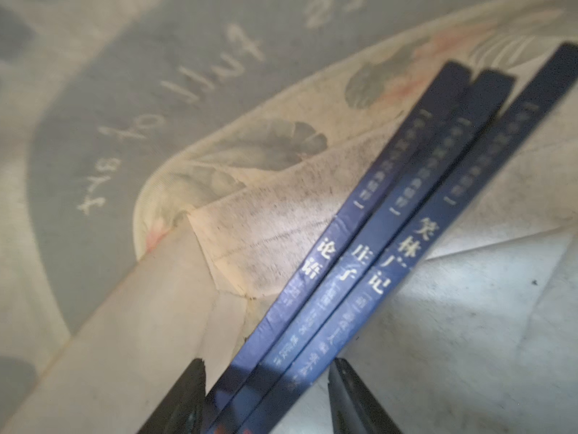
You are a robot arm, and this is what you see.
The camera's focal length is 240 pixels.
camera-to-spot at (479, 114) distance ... 8 cm
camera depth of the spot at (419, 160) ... 9 cm
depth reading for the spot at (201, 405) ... 8 cm
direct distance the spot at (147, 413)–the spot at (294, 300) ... 10 cm
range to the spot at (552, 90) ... 8 cm
